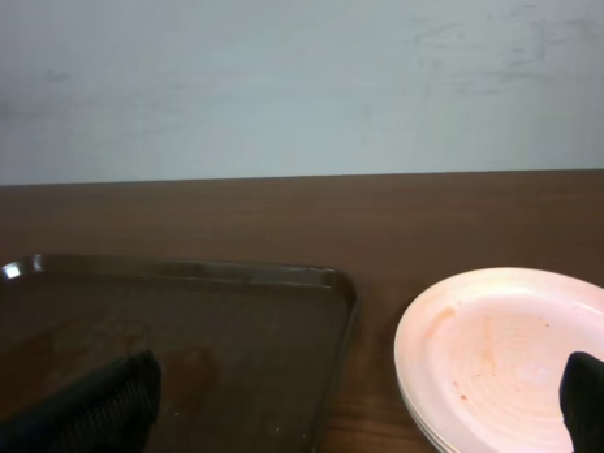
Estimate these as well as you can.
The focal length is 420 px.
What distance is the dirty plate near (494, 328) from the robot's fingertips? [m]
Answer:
0.251
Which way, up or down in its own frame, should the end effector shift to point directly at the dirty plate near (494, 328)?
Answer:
down
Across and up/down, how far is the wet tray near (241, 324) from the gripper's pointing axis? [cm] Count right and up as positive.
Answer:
-10.2, -16.5
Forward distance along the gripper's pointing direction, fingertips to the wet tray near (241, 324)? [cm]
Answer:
22.0
